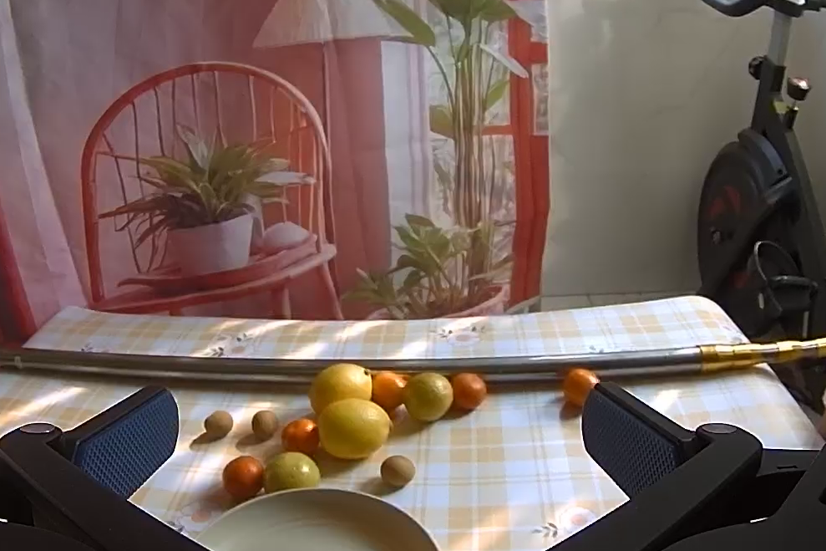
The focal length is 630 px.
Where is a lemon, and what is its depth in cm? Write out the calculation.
Position in the image: (355, 426)
Edge pixels: (319, 428), (390, 428)
Apparent span = 390 - 319 = 71 px
Physical span ≈ 6.2 cm
Distance from the camera = focal length * physical span / apparent span = 630 * 6.2 / 71 = 55.0 cm
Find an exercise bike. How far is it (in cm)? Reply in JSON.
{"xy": [763, 256], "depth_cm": 90.2}
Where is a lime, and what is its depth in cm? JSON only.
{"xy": [290, 471], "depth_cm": 48.1}
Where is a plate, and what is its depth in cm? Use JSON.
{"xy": [299, 523], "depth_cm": 45.8}
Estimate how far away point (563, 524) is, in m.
0.443
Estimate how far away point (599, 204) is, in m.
1.630
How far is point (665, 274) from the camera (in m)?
1.662
